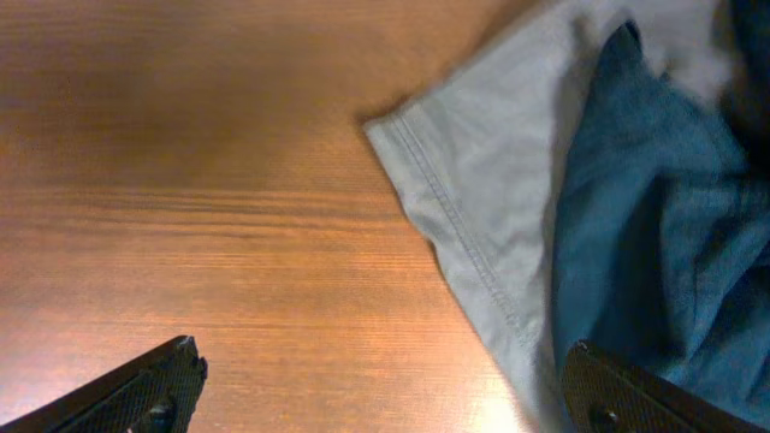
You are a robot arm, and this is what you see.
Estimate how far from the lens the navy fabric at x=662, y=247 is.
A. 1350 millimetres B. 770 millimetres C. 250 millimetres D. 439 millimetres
C.

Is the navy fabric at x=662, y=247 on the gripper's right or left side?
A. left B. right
B.

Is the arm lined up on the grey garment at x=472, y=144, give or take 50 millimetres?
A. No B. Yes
A.

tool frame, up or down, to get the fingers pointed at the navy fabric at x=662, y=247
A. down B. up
A.

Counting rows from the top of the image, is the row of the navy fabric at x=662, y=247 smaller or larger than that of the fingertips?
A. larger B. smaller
B.

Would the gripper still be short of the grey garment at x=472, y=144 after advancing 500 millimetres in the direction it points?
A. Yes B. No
B.

